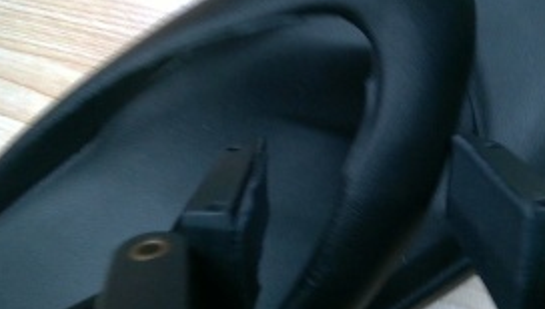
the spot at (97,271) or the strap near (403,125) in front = strap near (403,125)
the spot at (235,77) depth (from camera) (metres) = 0.15
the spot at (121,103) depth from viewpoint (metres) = 0.15
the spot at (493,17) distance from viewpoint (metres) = 0.14
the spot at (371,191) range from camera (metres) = 0.09
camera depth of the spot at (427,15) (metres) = 0.09
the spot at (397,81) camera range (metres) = 0.09
